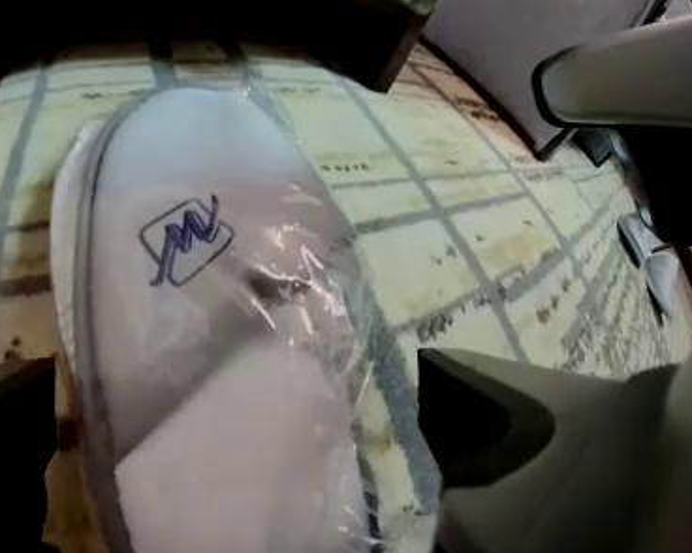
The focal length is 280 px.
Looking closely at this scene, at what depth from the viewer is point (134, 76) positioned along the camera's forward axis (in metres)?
0.17

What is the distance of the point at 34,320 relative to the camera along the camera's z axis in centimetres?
8.7

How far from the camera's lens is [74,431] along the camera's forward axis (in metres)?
0.08

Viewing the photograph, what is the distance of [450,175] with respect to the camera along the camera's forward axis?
1.008 ft

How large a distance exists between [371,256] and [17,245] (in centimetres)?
22.5

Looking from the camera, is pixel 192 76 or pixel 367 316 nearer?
pixel 367 316

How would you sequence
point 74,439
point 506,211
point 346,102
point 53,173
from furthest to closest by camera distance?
1. point 506,211
2. point 346,102
3. point 53,173
4. point 74,439

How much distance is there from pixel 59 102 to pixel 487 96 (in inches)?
28.06

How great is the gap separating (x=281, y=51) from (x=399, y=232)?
279mm

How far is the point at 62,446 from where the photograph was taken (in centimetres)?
7.9

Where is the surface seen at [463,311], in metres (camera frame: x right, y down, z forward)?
(0.087, 0.027, 0.223)

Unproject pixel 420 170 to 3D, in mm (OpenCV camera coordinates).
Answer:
(78, -103, 284)

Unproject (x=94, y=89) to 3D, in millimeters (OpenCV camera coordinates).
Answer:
(-207, -160, 146)

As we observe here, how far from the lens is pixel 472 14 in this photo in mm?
476

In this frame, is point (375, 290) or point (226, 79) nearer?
point (375, 290)

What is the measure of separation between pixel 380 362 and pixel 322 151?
169 millimetres

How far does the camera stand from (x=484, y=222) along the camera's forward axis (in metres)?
0.29

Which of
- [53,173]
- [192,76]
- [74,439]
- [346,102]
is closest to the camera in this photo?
[74,439]

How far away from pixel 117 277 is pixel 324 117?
0.25 meters

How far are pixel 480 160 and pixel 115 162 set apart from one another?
0.41m

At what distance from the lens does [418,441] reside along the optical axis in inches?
6.49

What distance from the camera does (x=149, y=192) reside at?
70mm
